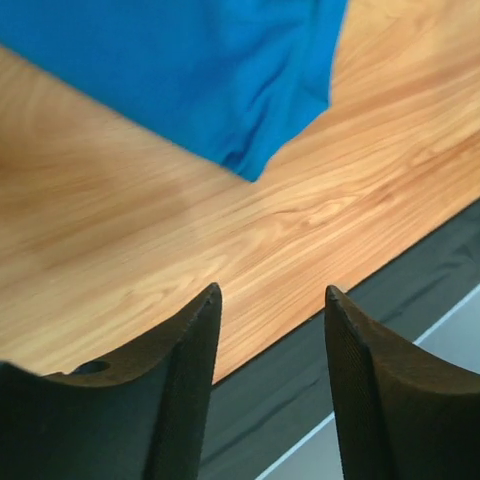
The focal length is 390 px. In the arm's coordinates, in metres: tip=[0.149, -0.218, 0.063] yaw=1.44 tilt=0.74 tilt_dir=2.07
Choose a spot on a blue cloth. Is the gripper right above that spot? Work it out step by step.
Blue cloth: pixel (226, 77)
Spot straight below the gripper: (204, 243)
Gap right in the image: about 0.011 m
Gap up in the image: about 0.075 m
Image right, in the arm's axes = (cos(yaw), sin(yaw)) = (cos(1.44), sin(1.44)) = (0.130, 0.991)
Image up, in the arm's axes = (-sin(yaw), cos(yaw)) = (-0.991, 0.130)
Move = gap right * image right + gap up * image up = 0.011 * (0.130, 0.991) + 0.075 * (-0.991, 0.130) = (-0.073, 0.021) m
Goal = tip + move = (0.149, -0.218) + (-0.073, 0.021) = (0.076, -0.197) m
Distance to move = sqrt((-0.073)^2 + 0.021^2) = 0.076 m
Lined up (within 0.02 m)? 0.076 >= 0.02, so no
